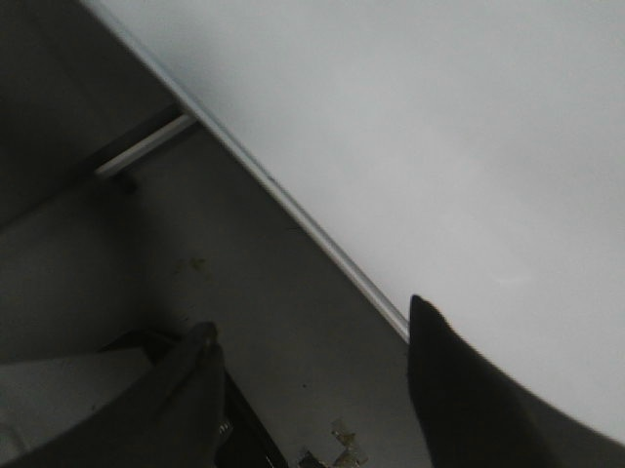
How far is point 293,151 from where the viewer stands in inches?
18.88

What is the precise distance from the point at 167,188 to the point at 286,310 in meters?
0.426

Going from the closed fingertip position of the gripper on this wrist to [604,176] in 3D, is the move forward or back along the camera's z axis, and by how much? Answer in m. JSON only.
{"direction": "forward", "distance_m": 0.174}

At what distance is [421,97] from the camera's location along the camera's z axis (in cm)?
36.6

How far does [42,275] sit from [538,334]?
1071mm

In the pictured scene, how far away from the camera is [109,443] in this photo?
0.067m

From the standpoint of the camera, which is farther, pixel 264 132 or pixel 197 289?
pixel 197 289

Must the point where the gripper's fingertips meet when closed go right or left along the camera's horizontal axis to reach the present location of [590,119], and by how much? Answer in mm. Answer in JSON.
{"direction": "right", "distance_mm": 164}

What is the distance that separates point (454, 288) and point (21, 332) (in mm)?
1001

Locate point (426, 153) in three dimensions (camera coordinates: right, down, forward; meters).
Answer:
(0.091, -0.054, 0.374)

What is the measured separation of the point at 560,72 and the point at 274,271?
853 mm

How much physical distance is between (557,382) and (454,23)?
0.863ft

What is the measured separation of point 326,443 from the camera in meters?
0.947

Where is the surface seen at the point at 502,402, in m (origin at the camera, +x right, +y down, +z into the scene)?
(0.030, 0.028, 0.075)

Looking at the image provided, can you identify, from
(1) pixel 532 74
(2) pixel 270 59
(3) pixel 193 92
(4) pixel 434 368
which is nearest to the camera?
(4) pixel 434 368

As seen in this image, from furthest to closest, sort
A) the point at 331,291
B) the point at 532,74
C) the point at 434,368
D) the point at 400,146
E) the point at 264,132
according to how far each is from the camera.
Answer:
the point at 331,291 → the point at 264,132 → the point at 400,146 → the point at 532,74 → the point at 434,368

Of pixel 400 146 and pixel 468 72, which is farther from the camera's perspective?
pixel 400 146

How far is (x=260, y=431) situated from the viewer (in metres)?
0.912

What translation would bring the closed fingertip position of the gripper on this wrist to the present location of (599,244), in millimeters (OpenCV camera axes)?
(177, -19, 185)

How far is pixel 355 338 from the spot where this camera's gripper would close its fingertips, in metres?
0.942

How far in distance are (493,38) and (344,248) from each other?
8.69 inches

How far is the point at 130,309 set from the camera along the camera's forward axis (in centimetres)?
106.2

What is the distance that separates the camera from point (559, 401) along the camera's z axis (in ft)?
1.149

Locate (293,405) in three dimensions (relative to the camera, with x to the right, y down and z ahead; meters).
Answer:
(-0.032, 0.368, 0.974)

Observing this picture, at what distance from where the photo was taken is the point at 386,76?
0.384m

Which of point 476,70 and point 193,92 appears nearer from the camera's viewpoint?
point 476,70

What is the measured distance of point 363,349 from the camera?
1.020 metres
